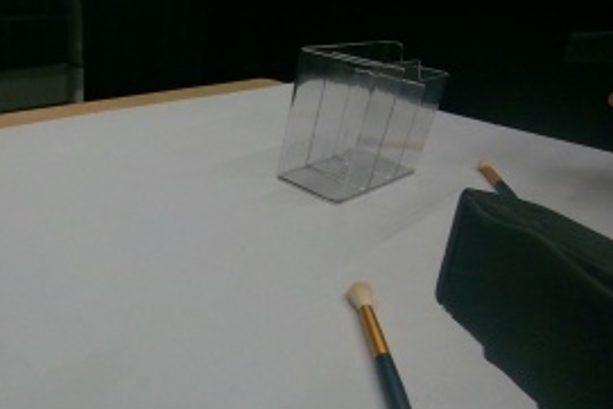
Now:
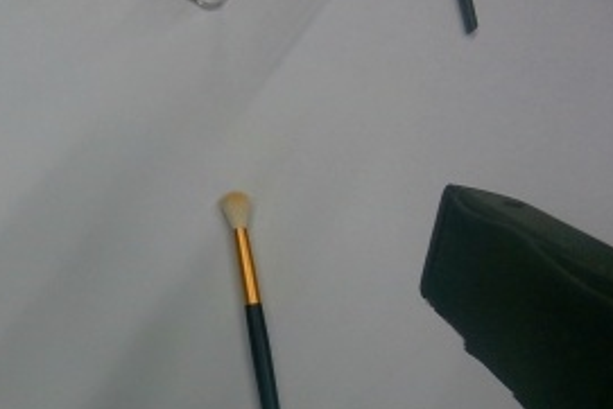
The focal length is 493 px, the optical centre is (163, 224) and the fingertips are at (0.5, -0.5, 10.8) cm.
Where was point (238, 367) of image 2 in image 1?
[369, 405]
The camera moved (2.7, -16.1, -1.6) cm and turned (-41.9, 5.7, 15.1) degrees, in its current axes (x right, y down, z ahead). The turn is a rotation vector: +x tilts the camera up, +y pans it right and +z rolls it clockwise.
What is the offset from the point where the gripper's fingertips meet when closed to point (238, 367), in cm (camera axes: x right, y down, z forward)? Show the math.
In image 1: (369, 405)
Lens distortion: small
Without the rotation = (369, 405) rotated by (41.9, -5.7, -15.1) degrees = (311, -25)
Shift in y = -25 - 367 = -392 px
Pixels from centre = -25 - 224 = -249 px
Depth = (focal length * move down - pixels from centre * move ahead) / shift = (493 * (-16.1) - (-249) * (-1.6)) / (-392) = (-7937.3 - 398.4) / (-392) = -8335.7 / (-392) = 21.3 cm
Right of the camera = (x - centre x) * depth / focal length = (238 - 163) * 21.3 / 493 = 3.2 cm
Down from the camera = (y - centre y) * depth / focal length = (367 - 224) * 21.3 / 493 = 6.2 cm
From the fingertips = (right, down, depth) - fingertips = (3.2, 6.2, 21.3) - (0.5, -0.5, 10.8) = (2.7, 6.7, 10.5) cm
Between the fingers? no
